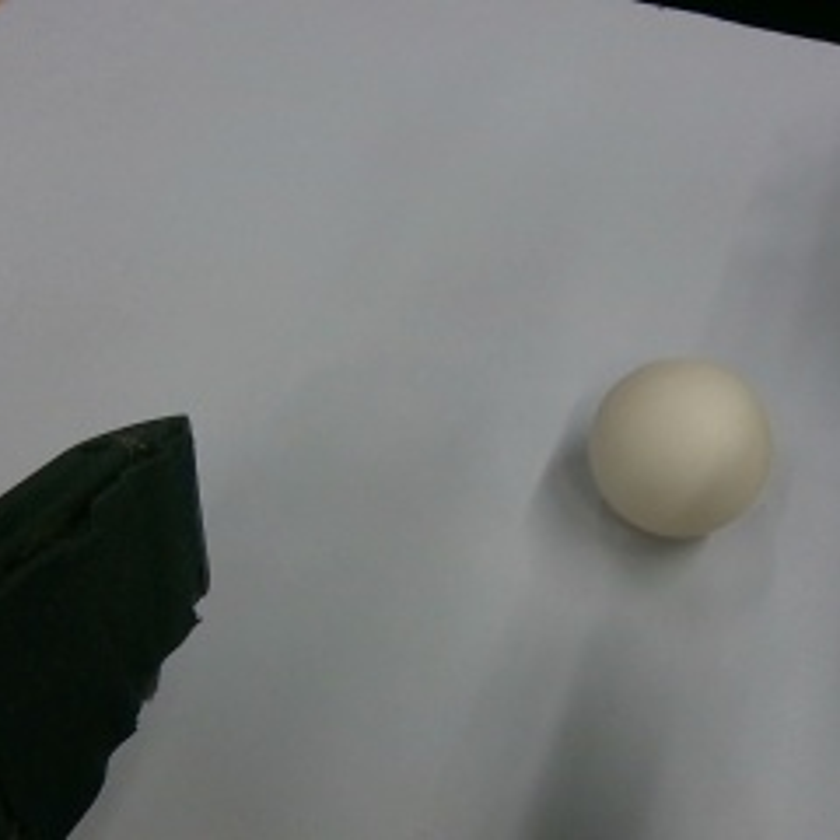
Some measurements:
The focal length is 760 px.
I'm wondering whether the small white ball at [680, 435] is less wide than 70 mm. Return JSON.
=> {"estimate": true}
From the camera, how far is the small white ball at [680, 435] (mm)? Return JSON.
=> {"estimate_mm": 157}
